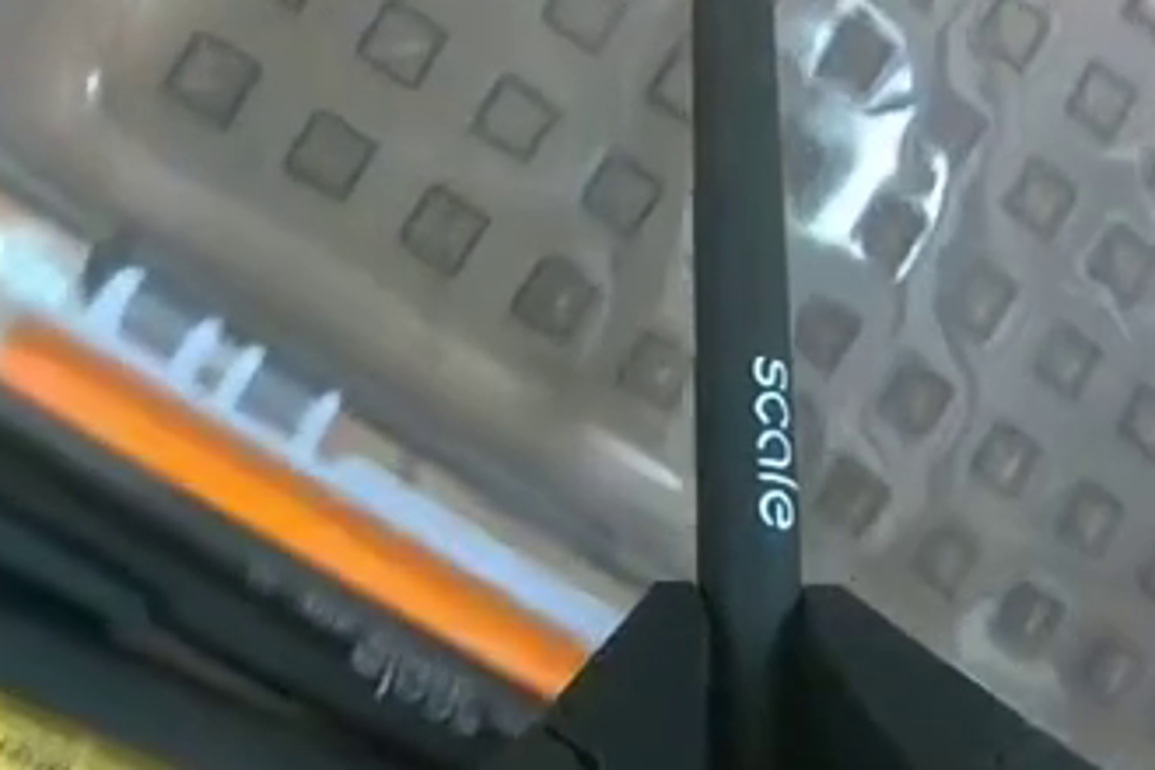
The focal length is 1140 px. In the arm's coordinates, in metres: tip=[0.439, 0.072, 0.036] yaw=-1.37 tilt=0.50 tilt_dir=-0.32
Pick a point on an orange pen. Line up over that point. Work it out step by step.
Orange pen: pixel (295, 512)
Spot straight below the gripper: (616, 595)
Offset right in the image ~ -0.042 m
Offset up in the image ~ 0.011 m
Image right, in the arm's axes = (cos(yaw), sin(yaw)) = (cos(-1.37), sin(-1.37)) = (0.199, -0.980)
Image up, in the arm's axes = (-sin(yaw), cos(yaw)) = (0.980, 0.199)
Move = offset right * image right + offset up * image up = -0.042 * (0.199, -0.980) + 0.011 * (0.980, 0.199) = (0.002, 0.043) m
Target = tip + move = (0.439, 0.072) + (0.002, 0.043) = (0.441, 0.115) m
Length of the move = sqrt(0.002**2 + 0.043**2) = 0.043 m
Lined up already (within 0.02 m)? 0.043 >= 0.02, so no
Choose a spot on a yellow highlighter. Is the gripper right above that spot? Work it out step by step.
Yellow highlighter: pixel (1, 722)
Spot straight below the gripper: (616, 595)
Offset right in the image ~ -0.073 m
Offset up in the image ~ -0.013 m
Image right, in the arm's axes = (cos(yaw), sin(yaw)) = (cos(-1.37), sin(-1.37)) = (0.199, -0.980)
Image up, in the arm's axes = (-sin(yaw), cos(yaw)) = (0.980, 0.199)
Move = offset right * image right + offset up * image up = -0.073 * (0.199, -0.980) + (-0.013) * (0.980, 0.199) = (-0.027, 0.069) m
Target = tip + move = (0.439, 0.072) + (-0.027, 0.069) = (0.412, 0.141) m
Length of the move = sqrt((-0.027)**2 + 0.069**2) = 0.074 m
Lined up (within 0.02 m)? 0.074 >= 0.02, so no
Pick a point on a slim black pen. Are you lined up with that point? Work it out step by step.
Slim black pen: pixel (733, 323)
Spot straight below the gripper: (616, 595)
Offset right in the image ~ -0.002 m
Offset up in the image ~ 0.028 m
Image right, in the arm's axes = (cos(yaw), sin(yaw)) = (cos(-1.37), sin(-1.37)) = (0.199, -0.980)
Image up, in the arm's axes = (-sin(yaw), cos(yaw)) = (0.980, 0.199)
Move = offset right * image right + offset up * image up = -0.002 * (0.199, -0.980) + 0.028 * (0.980, 0.199) = (0.027, 0.008) m
Target = tip + move = (0.439, 0.072) + (0.027, 0.008) = (0.466, 0.080) m
Length of the move = sqrt(0.027**2 + 0.008**2) = 0.028 m
Lined up (within 0.02 m)? 0.028 >= 0.02, so no
